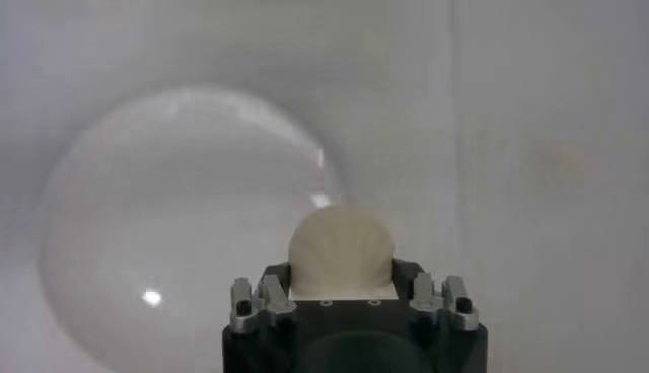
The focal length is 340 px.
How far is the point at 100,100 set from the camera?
34.2cm

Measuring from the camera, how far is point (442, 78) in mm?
483

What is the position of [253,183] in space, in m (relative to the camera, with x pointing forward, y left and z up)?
(0.388, 0.086, 0.010)

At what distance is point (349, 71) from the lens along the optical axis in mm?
435

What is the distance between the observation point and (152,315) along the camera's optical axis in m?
0.35

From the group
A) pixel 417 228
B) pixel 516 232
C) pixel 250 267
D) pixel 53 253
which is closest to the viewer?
pixel 53 253

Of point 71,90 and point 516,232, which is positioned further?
point 516,232

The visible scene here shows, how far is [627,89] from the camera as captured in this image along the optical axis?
0.62 meters

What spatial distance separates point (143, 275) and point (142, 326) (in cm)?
5.4

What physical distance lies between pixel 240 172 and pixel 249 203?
36 millimetres

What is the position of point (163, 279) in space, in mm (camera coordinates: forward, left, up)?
(357, 175, -93)

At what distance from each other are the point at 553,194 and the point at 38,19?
28.45 inches

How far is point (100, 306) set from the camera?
1.081 feet

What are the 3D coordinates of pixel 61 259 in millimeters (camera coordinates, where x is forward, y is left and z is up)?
(314, 252, -64)

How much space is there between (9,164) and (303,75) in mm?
315

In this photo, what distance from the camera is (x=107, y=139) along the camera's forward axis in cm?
32.9

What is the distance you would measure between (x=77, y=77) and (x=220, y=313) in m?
0.29

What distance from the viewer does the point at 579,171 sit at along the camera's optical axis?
22.72 inches

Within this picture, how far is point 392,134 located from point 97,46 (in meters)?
0.35

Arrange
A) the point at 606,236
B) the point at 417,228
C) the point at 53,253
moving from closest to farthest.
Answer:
the point at 53,253
the point at 417,228
the point at 606,236

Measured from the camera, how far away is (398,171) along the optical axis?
461 mm

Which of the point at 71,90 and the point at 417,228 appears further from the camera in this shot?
the point at 417,228

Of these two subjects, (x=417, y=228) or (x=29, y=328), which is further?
(x=417, y=228)
